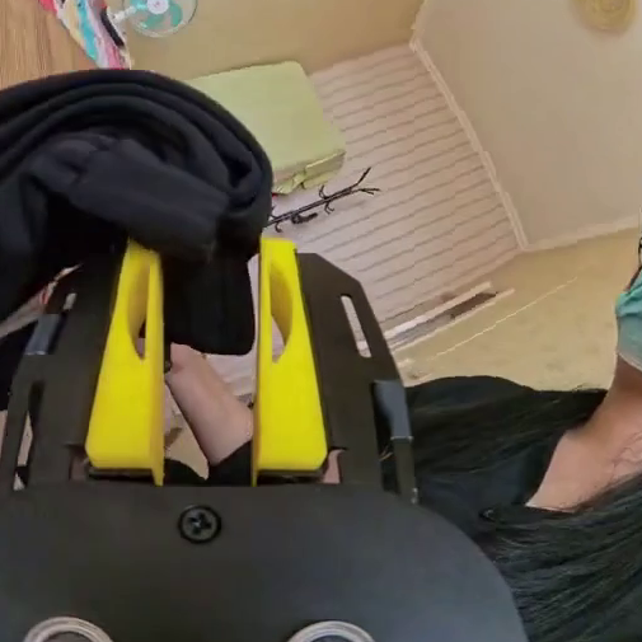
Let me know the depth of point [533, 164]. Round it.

Approx. 2.6 m.

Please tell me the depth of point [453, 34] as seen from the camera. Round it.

Approx. 2.4 m.

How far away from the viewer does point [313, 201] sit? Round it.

Approx. 2.7 m.

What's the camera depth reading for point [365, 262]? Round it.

Approx. 2.9 m.

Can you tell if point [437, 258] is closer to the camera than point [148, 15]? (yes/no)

No.

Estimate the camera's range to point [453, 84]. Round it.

Approx. 2.8 m.

